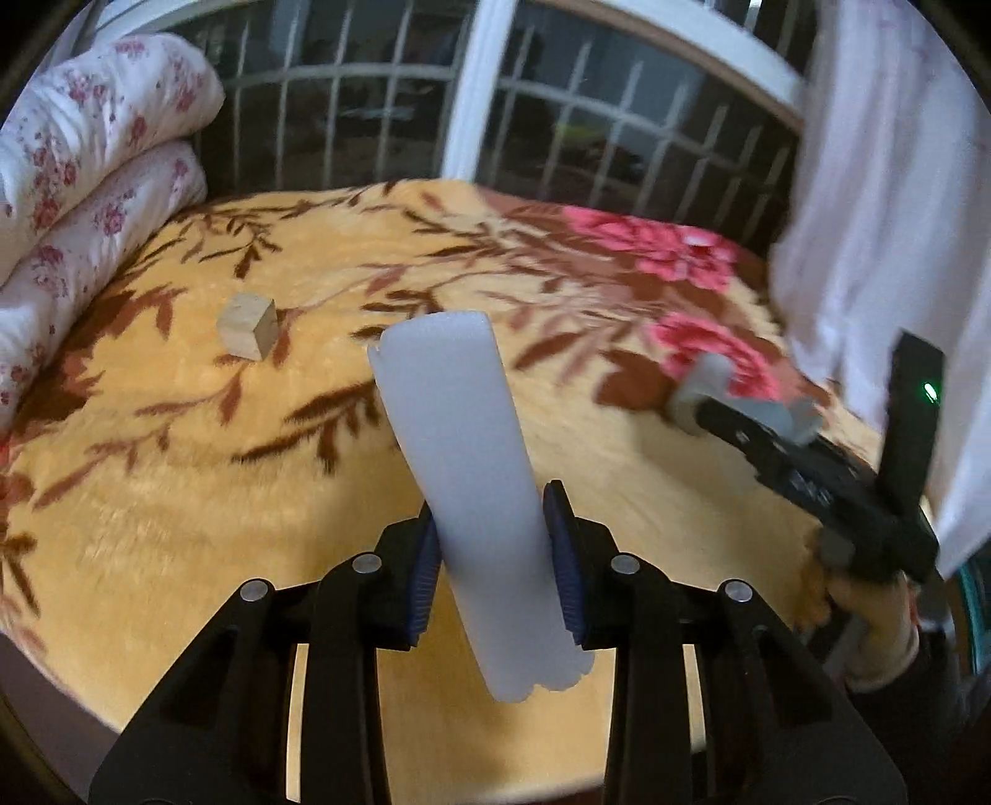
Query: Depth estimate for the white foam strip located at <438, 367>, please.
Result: The white foam strip located at <438, 367> lies at roughly 10.1 centimeters from the camera.
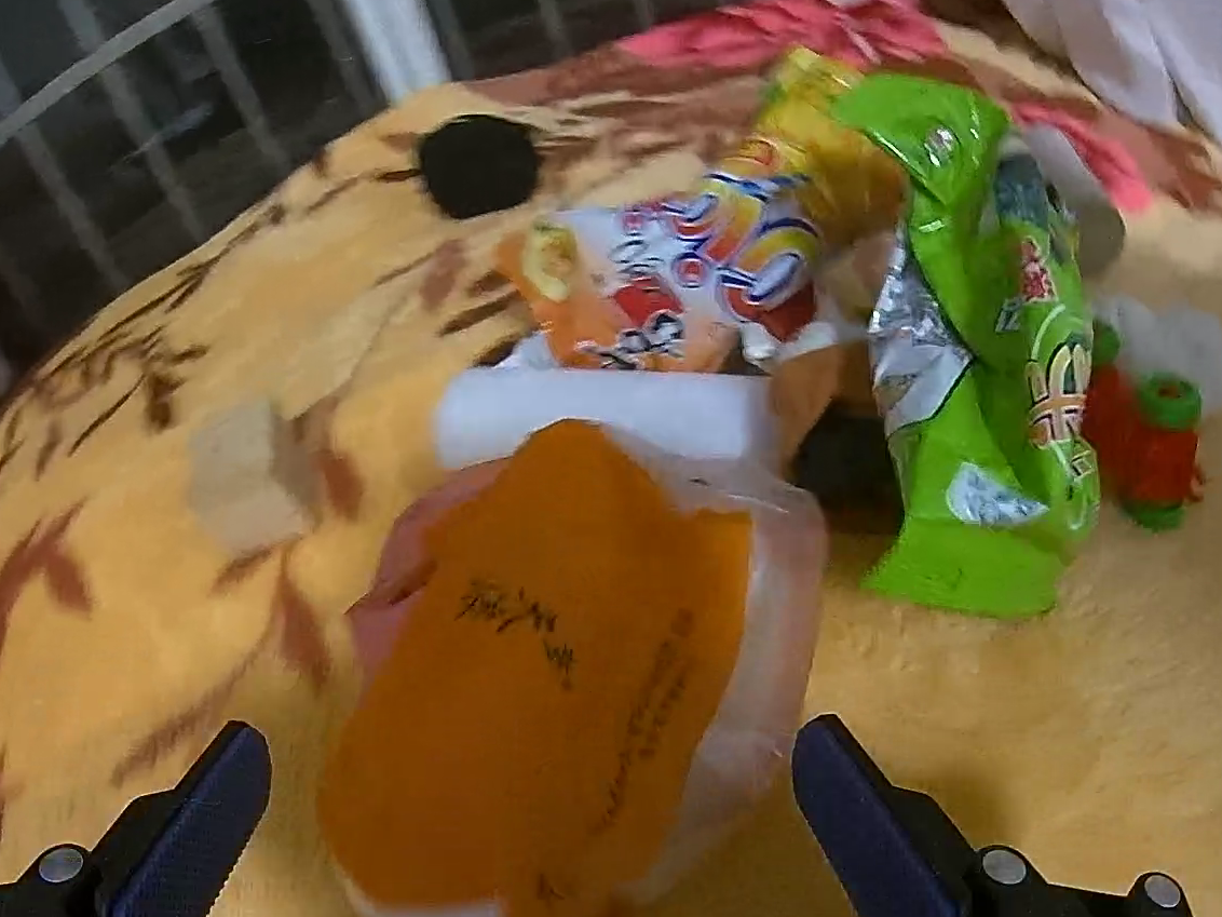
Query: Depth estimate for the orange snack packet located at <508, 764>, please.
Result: The orange snack packet located at <508, 764> lies at roughly 10.1 centimeters from the camera.
